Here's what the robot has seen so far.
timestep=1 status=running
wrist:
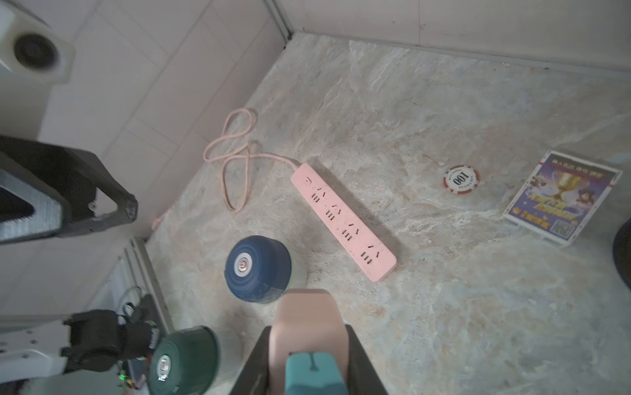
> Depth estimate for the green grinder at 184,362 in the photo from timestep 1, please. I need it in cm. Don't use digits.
Thirty centimetres.
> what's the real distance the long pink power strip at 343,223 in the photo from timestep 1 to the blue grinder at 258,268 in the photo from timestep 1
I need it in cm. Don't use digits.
Fourteen centimetres.
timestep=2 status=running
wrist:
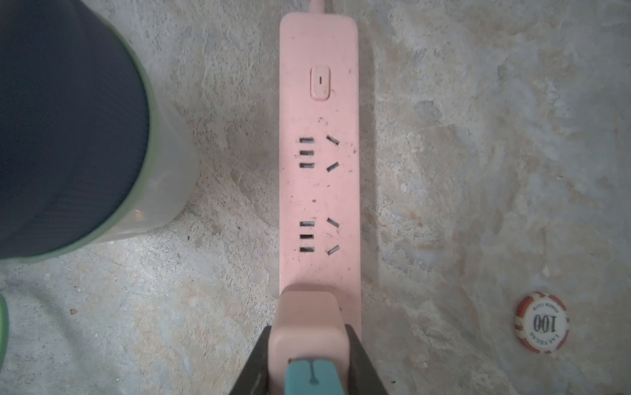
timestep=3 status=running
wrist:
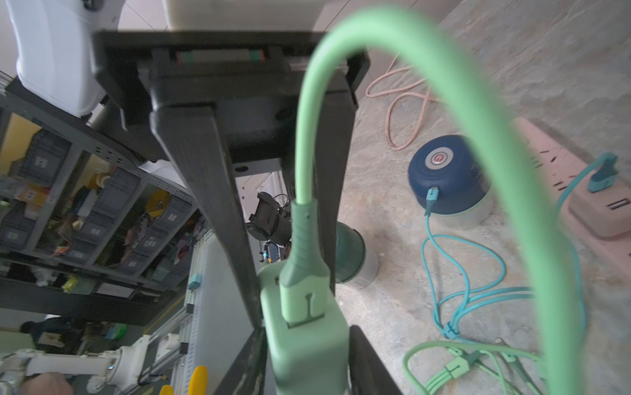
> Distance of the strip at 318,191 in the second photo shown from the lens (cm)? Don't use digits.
Twelve centimetres.
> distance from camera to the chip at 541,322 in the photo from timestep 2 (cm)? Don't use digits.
Sixteen centimetres.
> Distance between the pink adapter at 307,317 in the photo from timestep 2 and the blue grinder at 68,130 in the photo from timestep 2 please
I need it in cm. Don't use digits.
Eight centimetres.
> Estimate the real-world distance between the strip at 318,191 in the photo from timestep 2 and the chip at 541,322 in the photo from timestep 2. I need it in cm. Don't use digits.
Nineteen centimetres.
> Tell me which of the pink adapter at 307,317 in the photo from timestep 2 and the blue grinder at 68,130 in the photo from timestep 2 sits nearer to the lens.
The blue grinder.
